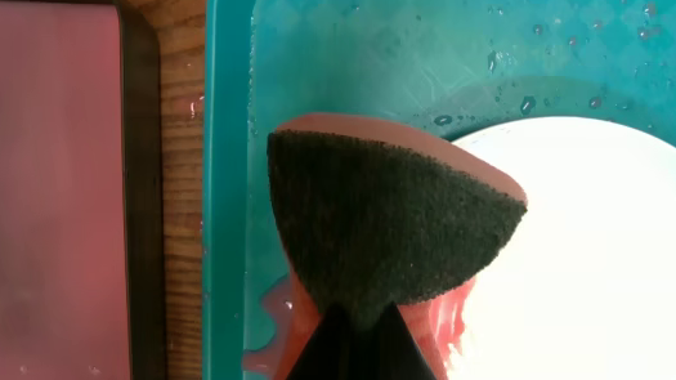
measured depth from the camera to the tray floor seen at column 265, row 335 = 0.20 metres
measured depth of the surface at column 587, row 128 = 0.17 metres
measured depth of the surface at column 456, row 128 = 0.18 metres
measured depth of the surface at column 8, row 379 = 0.20 metres
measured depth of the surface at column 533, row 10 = 0.17 metres
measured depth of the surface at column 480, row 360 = 0.19 metres
